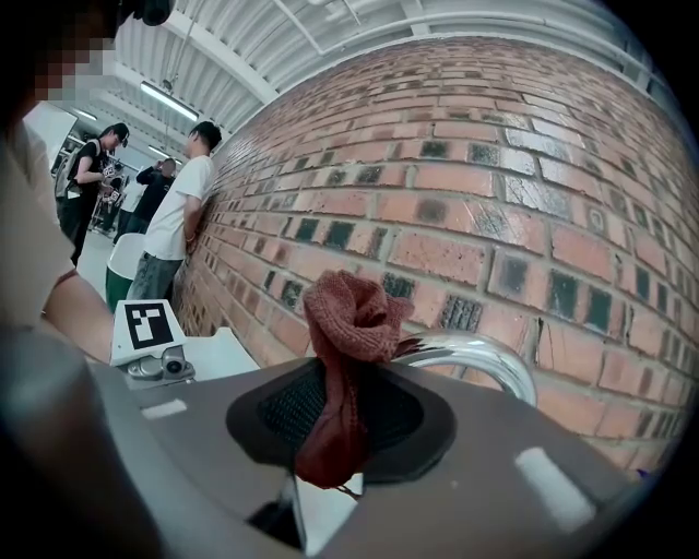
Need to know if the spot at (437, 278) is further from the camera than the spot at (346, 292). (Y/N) Y
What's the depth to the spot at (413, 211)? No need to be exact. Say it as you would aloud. eight inches
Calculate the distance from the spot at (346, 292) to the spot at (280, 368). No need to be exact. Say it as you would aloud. two inches
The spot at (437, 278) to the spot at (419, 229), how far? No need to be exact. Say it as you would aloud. three inches
